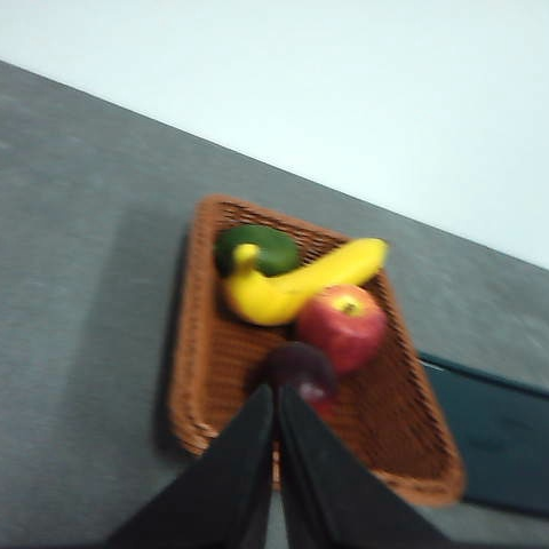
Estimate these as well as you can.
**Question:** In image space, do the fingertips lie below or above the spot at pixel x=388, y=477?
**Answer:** above

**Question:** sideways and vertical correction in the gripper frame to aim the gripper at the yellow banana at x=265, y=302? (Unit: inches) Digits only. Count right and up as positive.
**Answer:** -0.4, -3.6

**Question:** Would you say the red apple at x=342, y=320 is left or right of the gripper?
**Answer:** right

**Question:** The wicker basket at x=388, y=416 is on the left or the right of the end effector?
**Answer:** right

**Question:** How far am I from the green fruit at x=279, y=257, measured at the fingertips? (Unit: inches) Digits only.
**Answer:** 13.6

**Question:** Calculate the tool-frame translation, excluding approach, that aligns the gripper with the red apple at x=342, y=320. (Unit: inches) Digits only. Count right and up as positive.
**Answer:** 1.9, -3.9

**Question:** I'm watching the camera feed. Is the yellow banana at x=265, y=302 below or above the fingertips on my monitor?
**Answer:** above

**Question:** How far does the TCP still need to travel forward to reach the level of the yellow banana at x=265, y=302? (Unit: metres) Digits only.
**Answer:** 0.270

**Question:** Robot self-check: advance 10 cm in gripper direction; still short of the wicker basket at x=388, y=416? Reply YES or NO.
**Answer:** YES

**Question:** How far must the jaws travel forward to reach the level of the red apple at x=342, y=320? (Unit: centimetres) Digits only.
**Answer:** 25.4

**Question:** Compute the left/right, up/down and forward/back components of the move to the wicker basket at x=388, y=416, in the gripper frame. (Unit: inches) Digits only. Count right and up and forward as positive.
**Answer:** 3.3, -6.6, 9.0

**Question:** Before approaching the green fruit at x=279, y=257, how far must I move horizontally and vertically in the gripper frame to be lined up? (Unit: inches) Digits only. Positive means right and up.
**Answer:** 0.1, -3.0

